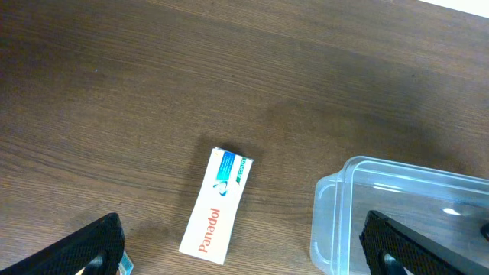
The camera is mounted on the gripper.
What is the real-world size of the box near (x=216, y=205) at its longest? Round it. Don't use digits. twelve centimetres
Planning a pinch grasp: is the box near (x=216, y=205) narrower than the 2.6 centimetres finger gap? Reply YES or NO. NO
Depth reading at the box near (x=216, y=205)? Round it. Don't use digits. twenty-eight centimetres
